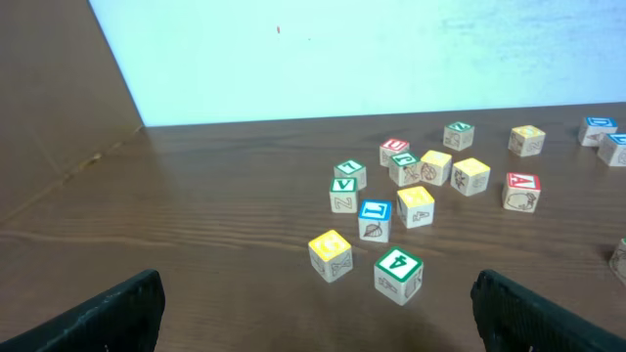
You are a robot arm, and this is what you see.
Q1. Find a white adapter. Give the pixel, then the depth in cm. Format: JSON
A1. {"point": null, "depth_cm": null}

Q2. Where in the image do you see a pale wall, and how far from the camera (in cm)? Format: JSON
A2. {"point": [341, 59], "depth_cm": 56.2}

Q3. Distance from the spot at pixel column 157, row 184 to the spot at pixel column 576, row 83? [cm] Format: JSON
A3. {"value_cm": 69.5}

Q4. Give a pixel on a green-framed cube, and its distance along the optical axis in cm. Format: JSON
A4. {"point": [398, 272], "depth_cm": 25.7}

